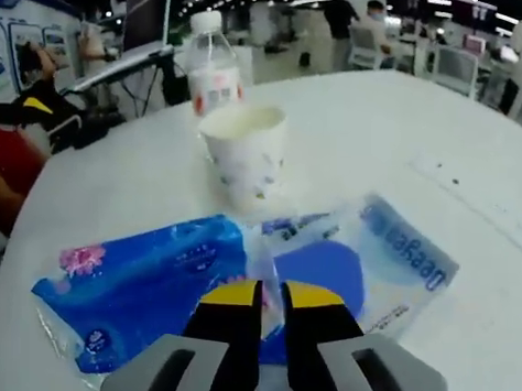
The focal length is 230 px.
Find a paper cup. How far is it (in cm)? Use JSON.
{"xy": [246, 142], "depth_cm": 15.7}
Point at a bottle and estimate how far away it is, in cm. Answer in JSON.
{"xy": [211, 65], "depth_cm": 20.7}
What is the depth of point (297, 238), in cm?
16.7
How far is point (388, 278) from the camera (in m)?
0.13
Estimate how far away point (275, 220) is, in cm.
18.9
